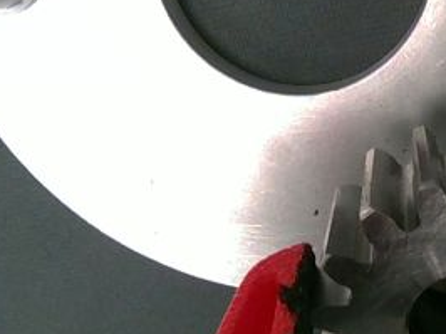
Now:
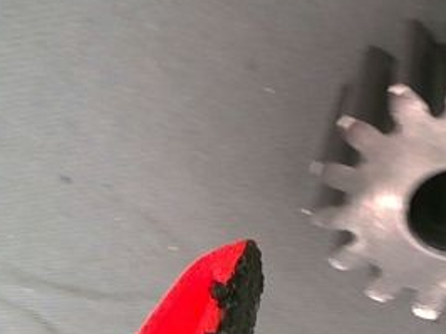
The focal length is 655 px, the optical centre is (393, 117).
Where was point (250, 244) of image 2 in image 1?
on the gripper
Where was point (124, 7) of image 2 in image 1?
out of view
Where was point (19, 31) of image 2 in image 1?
out of view
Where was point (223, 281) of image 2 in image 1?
on the gripper
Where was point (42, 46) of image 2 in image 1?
out of view
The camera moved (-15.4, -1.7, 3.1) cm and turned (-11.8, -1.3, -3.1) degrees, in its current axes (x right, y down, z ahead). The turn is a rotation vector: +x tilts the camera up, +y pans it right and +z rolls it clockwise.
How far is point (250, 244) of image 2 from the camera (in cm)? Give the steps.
Same point in image 1: it moves with the camera, so can't triangulate
Estimated depth ≈ 9.7 cm
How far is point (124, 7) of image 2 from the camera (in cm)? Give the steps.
Same point in image 1: out of view, so can't triangulate
Estimated depth ≈ 10.2 cm
